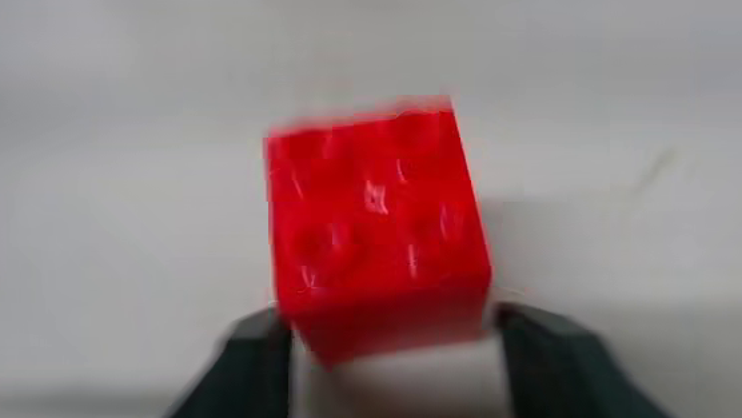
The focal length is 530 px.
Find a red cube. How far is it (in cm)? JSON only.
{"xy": [382, 262], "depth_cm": 8.2}
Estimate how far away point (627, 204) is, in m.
0.114
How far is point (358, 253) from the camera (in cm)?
8.3
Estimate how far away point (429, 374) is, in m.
0.100
